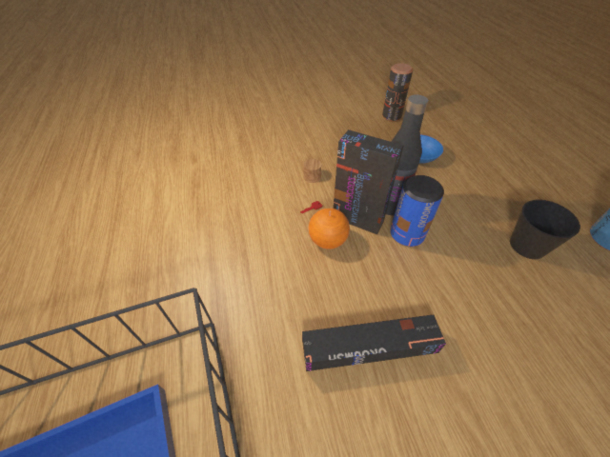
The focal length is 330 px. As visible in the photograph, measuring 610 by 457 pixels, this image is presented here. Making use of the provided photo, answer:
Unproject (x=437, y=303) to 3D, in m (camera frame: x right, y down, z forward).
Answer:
(0.215, 0.122, 0.540)

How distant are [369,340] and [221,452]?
23.1cm

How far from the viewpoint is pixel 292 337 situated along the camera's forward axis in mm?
504

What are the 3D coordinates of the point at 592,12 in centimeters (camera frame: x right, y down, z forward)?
(126.2, -94.8, 145.5)

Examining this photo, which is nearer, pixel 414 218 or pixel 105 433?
pixel 105 433

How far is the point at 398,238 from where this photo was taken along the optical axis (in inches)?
23.98

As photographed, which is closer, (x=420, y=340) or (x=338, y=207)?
(x=420, y=340)

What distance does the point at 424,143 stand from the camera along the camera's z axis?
31.58 inches

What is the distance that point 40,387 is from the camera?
46.0cm

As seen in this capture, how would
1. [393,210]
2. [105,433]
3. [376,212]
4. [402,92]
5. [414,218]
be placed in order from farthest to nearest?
[402,92] > [393,210] > [376,212] > [414,218] > [105,433]

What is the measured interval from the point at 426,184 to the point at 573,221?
260mm

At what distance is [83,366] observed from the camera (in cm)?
47.1

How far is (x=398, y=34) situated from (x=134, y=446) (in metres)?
1.48

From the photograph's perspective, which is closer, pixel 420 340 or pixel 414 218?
pixel 420 340

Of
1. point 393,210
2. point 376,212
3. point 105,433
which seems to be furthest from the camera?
point 393,210

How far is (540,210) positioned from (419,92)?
0.56m

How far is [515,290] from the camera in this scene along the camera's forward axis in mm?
554

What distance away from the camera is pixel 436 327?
0.47 metres

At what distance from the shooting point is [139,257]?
60.3 centimetres

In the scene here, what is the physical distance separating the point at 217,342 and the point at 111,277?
23.6cm

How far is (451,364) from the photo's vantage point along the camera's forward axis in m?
0.48

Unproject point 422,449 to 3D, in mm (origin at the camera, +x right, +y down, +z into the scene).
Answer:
(145, 274, 409)

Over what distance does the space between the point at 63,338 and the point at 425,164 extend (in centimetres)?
77.2
